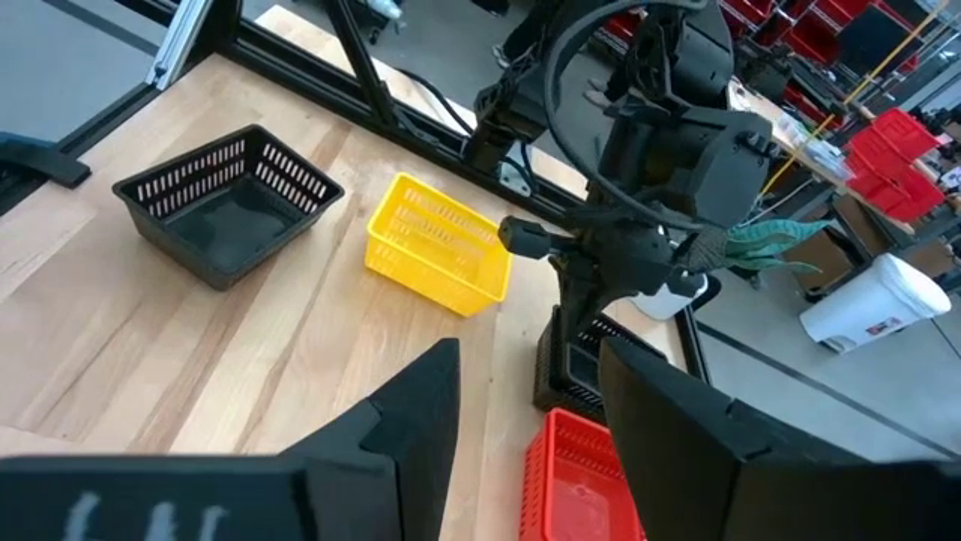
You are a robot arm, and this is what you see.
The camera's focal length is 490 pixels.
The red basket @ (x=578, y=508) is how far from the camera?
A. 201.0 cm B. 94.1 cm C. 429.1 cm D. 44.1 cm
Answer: D
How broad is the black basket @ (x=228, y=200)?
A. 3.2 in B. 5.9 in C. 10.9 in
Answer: B
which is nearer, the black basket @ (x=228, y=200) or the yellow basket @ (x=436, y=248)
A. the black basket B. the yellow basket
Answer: A
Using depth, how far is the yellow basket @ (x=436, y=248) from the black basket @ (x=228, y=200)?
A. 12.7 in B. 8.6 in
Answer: B
